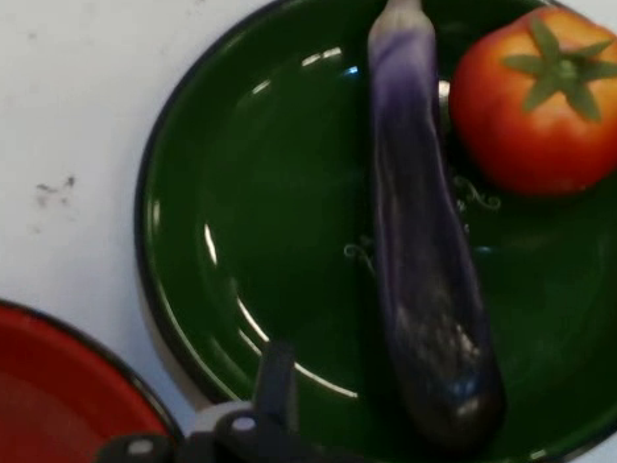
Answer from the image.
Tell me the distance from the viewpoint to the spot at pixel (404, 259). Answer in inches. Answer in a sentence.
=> From the viewpoint of this photo, the spot at pixel (404, 259) is 11.5 inches away.
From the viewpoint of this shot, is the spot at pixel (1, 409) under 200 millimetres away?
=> No.
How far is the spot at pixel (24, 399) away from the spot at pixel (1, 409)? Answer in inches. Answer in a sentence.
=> The distance of the spot at pixel (24, 399) from the spot at pixel (1, 409) is about 0.4 inches.
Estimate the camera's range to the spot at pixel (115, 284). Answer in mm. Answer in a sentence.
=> The distance between the lens and the spot at pixel (115, 284) is 339 millimetres.
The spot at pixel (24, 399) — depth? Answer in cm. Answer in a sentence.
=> Measured from the camera, the spot at pixel (24, 399) is 30.7 centimetres away.
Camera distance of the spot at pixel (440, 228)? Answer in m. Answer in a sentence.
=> From where the picture was taken, the spot at pixel (440, 228) is about 0.295 metres away.
